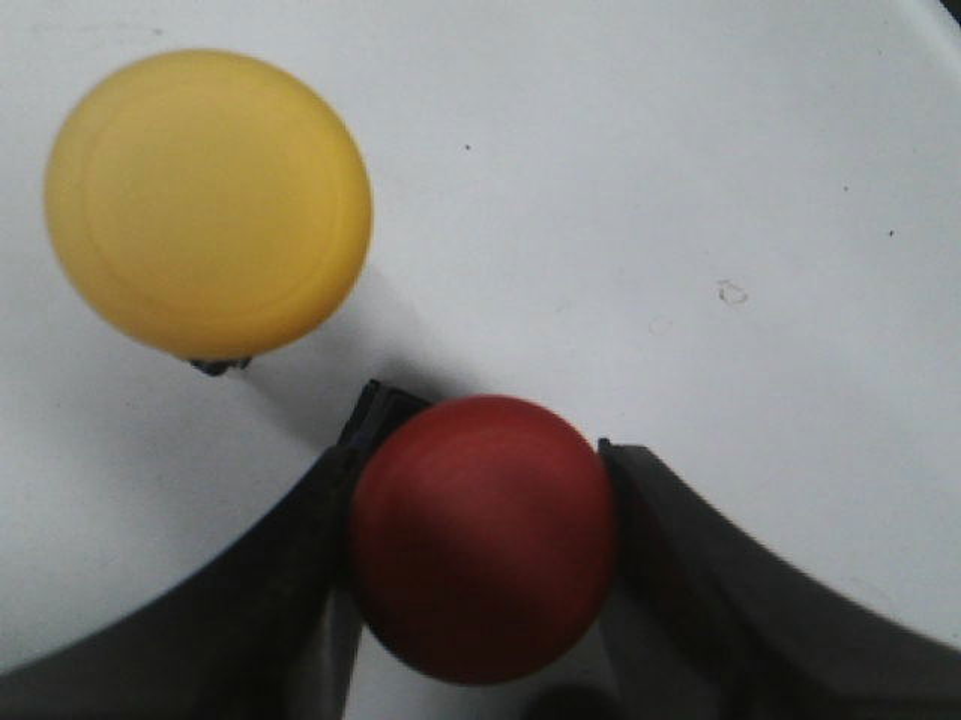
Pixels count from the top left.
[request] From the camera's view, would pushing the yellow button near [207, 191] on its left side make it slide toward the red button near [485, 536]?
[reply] yes
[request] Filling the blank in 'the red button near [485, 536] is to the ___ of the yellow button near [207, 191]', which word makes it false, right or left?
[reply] left
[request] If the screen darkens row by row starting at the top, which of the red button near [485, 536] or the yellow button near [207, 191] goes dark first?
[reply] the yellow button
